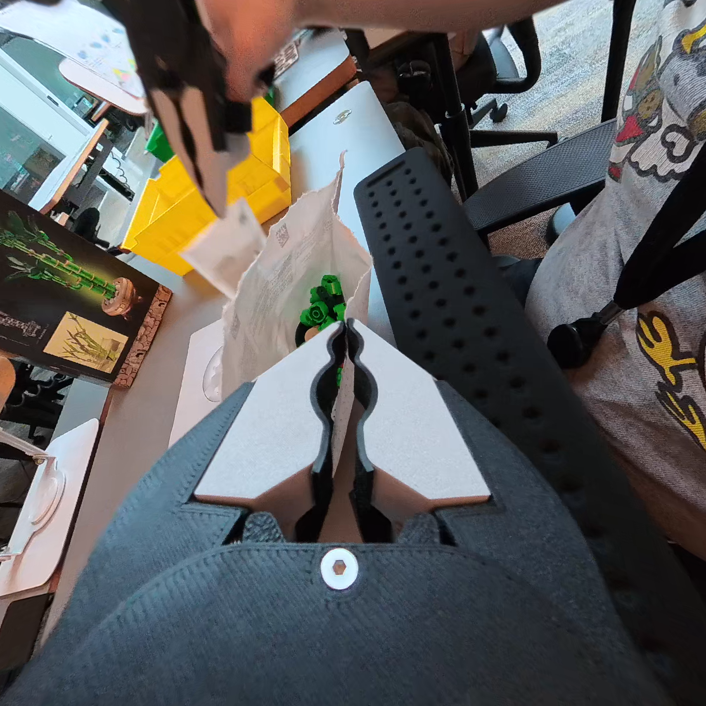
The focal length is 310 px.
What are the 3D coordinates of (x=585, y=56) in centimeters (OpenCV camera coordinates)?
(93.6, -119.6, 126.5)

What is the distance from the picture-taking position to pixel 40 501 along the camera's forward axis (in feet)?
1.517

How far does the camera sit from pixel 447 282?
0.881ft

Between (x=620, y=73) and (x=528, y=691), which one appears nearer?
(x=528, y=691)

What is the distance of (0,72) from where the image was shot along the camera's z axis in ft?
14.369

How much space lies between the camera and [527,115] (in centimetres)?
128.8

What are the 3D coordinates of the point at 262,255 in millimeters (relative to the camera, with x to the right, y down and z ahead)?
(-52, -56, 179)

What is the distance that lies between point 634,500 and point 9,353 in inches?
25.10

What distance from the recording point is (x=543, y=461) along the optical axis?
184 millimetres

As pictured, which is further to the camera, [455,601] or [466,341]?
[466,341]

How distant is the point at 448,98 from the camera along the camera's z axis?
54.9cm

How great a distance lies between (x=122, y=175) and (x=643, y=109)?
526.8 cm

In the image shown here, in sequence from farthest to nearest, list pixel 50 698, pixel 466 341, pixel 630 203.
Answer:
1. pixel 466 341
2. pixel 630 203
3. pixel 50 698

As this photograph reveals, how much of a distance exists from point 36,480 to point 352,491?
23.65 inches

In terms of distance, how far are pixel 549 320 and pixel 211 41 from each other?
1.043 ft

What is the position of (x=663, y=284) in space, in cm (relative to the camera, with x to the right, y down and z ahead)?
(14.6, -3.2, 14.9)

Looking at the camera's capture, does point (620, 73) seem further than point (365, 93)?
Yes

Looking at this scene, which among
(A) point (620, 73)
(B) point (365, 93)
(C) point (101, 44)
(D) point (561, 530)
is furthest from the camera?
(C) point (101, 44)

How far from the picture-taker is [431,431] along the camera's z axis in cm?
8.0

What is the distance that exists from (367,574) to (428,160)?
0.401m

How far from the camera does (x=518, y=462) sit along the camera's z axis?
0.236 ft

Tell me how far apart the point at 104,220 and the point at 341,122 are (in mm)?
4691

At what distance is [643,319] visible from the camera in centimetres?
16.9
